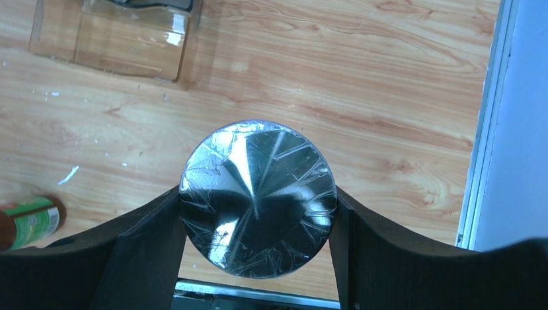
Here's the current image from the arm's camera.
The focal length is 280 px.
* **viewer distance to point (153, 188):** 0.374 m
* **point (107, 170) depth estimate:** 0.367 m
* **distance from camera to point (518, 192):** 0.408 m
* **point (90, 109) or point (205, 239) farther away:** point (90, 109)
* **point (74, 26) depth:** 0.358 m
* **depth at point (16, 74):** 0.353 m
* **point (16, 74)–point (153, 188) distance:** 0.224 m
